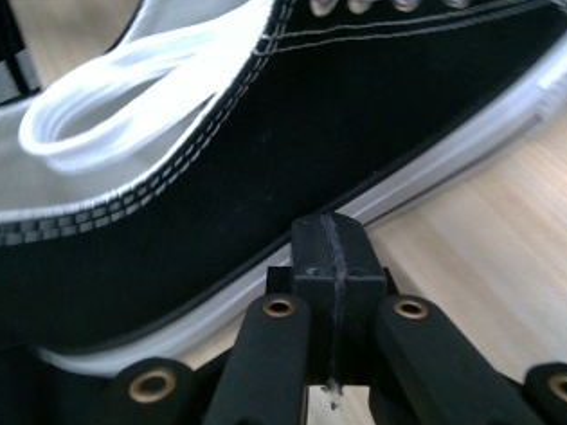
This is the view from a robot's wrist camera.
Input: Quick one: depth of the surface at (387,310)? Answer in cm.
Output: Approx. 7.2 cm.
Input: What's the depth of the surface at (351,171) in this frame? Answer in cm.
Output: Approx. 12.5 cm.
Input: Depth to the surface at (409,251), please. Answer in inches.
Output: Approx. 5.2 in.
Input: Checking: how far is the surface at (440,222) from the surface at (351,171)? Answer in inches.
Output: Approx. 1.4 in.
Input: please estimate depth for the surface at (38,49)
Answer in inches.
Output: Approx. 9.0 in.
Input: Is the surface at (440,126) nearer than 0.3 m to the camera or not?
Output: Yep.
